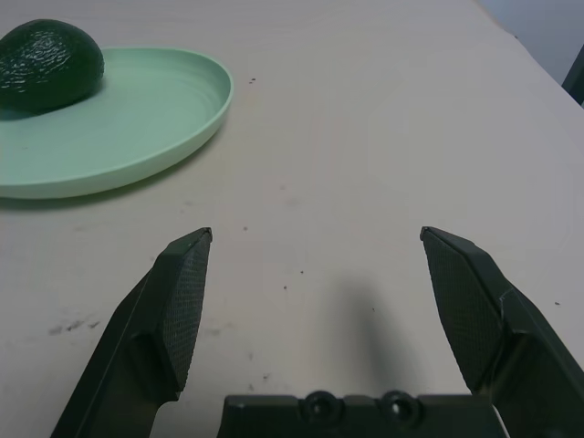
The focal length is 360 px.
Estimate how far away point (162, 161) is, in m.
0.203
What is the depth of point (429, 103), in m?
0.293
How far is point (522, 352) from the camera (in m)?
0.076
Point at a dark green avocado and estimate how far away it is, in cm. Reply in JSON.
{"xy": [51, 63], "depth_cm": 24.7}
